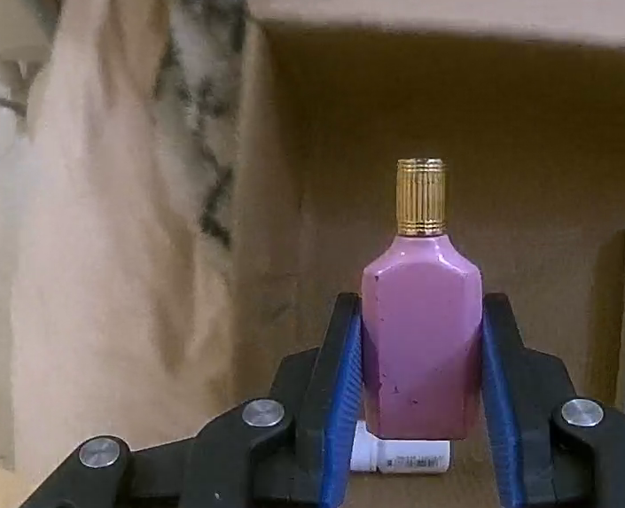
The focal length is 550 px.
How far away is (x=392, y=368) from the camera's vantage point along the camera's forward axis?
112 mm

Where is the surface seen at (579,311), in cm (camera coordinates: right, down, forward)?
(13.0, 3.2, 24.9)

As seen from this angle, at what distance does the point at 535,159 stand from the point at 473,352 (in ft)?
0.571

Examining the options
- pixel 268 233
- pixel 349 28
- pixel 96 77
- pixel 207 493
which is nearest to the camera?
pixel 207 493

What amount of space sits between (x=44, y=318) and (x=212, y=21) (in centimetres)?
19.7

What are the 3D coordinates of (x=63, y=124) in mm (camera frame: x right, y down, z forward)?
(-174, -80, 340)

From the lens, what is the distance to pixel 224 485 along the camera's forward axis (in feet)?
0.237

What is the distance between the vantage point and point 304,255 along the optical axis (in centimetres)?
26.5

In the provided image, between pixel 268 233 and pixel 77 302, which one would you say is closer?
pixel 268 233

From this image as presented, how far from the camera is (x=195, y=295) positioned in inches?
11.45

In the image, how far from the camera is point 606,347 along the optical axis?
246mm

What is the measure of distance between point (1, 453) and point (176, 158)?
738 mm

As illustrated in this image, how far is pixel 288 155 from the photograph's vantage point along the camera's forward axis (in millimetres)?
226

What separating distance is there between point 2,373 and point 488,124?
2.772ft

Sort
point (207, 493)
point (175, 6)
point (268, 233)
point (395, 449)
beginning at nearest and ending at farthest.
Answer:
point (207, 493) → point (268, 233) → point (395, 449) → point (175, 6)

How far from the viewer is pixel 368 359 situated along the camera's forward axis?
114mm

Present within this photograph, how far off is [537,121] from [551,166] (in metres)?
0.023

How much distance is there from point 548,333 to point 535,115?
10.9cm

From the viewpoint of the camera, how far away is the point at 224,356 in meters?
0.278

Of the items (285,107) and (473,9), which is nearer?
(473,9)

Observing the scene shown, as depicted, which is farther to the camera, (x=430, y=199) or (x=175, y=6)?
(x=175, y=6)

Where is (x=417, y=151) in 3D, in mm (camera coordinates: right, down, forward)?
(50, -50, 258)

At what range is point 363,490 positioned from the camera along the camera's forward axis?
23.1 cm
